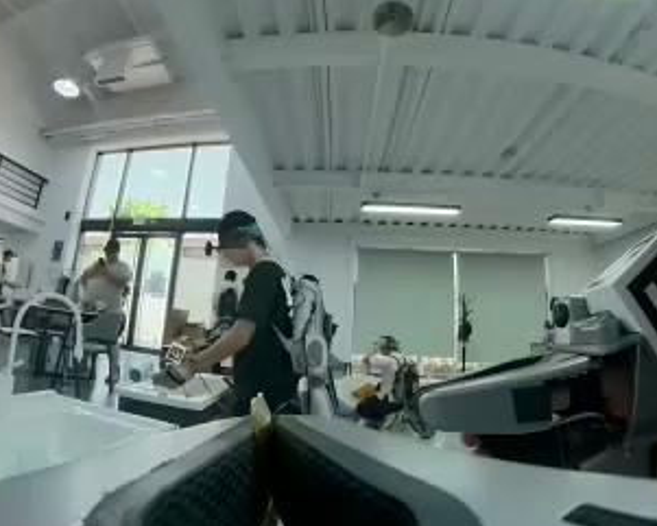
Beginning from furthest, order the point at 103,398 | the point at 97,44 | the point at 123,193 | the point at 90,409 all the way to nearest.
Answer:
the point at 123,193 > the point at 97,44 > the point at 103,398 > the point at 90,409

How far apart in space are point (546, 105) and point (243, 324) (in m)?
2.86

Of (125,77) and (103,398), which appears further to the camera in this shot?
(125,77)

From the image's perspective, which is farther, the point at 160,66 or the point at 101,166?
the point at 101,166

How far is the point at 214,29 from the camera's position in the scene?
5.410ft

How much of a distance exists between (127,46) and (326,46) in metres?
4.72

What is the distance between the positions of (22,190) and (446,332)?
8341 mm

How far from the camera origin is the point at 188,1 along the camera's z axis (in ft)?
4.32

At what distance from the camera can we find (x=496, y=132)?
2858mm

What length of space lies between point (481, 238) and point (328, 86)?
401.8 centimetres

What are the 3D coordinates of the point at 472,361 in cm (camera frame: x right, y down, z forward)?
(226.8, 151.1, 501.3)

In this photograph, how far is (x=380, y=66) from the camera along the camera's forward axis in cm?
186.6

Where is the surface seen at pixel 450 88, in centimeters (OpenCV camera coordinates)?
(95.9, -129.6, 231.9)

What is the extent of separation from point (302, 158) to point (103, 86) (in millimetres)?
5022

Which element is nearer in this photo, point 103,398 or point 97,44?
point 103,398

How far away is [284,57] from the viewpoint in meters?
1.82

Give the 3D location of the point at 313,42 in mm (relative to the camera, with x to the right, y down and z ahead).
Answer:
(-48, -1366, 1824)

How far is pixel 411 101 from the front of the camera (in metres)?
2.51

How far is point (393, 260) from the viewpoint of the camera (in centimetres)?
530.9

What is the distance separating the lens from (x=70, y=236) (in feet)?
17.23

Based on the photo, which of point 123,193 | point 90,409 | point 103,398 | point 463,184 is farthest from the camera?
point 123,193

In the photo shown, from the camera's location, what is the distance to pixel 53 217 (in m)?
5.30

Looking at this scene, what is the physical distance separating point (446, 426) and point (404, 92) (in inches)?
105.54
